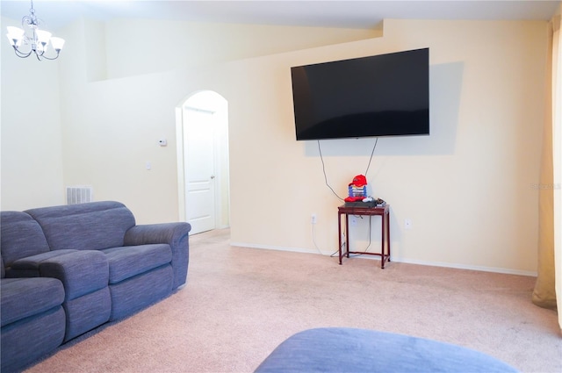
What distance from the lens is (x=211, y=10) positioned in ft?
15.0

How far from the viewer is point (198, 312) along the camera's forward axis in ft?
8.71

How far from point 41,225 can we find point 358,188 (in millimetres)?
2940

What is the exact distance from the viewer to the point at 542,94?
3326 millimetres

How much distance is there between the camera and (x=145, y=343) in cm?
220

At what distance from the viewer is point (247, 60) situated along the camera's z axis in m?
4.69

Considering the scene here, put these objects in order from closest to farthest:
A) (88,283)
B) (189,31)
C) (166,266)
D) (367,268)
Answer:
(88,283) → (166,266) → (367,268) → (189,31)

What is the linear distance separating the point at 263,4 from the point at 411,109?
6.70 ft

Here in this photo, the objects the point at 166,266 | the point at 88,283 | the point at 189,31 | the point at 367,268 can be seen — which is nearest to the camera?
the point at 88,283

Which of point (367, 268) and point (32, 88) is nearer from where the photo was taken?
point (367, 268)

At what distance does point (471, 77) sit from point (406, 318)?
2515 millimetres

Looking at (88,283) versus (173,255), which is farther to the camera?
(173,255)

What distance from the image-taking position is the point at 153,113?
5383mm

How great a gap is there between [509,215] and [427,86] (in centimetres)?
152

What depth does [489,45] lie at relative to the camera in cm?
349

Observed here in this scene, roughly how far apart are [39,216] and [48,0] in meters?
4.11

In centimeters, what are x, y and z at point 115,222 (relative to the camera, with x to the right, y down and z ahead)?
(-149, 32, 319)

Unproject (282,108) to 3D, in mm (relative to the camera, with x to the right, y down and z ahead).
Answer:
(17, -994, 4500)

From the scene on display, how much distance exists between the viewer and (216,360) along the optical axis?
2.00 m

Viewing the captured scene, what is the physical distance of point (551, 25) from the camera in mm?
2723

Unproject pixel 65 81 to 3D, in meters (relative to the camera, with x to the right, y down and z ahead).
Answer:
(-3.72, -1.82, 6.10)

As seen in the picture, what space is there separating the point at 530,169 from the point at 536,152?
17 cm
